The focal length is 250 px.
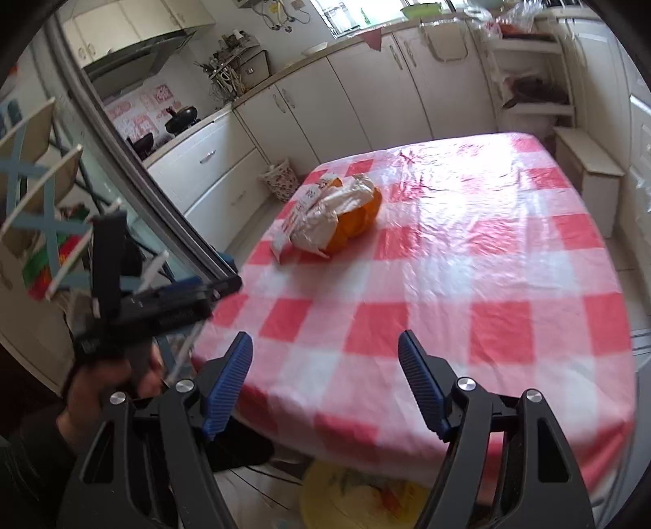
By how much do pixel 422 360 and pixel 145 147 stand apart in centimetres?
168.0

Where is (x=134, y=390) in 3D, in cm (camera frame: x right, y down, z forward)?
(-16.7, 10.3, 15.3)

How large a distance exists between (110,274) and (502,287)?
0.317 meters

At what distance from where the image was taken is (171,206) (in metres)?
0.568

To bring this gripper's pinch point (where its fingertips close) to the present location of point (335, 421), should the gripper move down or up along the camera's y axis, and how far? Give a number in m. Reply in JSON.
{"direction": "down", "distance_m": 0.081}

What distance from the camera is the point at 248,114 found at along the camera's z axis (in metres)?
1.376

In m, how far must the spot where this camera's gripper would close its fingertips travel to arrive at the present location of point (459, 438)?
0.086

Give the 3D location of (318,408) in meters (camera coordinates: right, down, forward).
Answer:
(-0.006, 0.113, 0.188)

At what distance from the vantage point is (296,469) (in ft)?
1.676

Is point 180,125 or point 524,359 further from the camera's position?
point 180,125

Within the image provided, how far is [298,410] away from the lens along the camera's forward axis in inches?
7.62

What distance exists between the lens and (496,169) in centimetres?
28.8

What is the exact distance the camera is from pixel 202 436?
0.198 feet

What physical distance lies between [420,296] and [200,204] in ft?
4.485

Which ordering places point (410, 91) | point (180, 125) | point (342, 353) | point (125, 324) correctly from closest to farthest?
point (125, 324) < point (342, 353) < point (410, 91) < point (180, 125)

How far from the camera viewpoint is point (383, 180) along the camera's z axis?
0.403 metres

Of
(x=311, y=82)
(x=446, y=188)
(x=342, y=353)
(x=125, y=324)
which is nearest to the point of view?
(x=125, y=324)

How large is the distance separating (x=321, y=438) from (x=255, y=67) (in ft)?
7.261

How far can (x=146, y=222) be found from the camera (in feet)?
1.781

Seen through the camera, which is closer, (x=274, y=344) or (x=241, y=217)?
(x=274, y=344)

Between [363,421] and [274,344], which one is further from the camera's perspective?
[274,344]

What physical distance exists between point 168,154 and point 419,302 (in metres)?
1.407

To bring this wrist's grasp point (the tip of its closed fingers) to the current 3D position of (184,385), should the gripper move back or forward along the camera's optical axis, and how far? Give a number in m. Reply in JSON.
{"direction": "back", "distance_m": 0.054}

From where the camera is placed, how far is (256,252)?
0.418m

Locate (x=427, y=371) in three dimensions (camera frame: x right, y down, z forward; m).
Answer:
(0.040, 0.039, 0.087)

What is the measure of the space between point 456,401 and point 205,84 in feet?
8.330

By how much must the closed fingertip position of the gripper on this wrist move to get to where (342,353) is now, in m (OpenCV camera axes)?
(0.014, 0.036, 0.089)
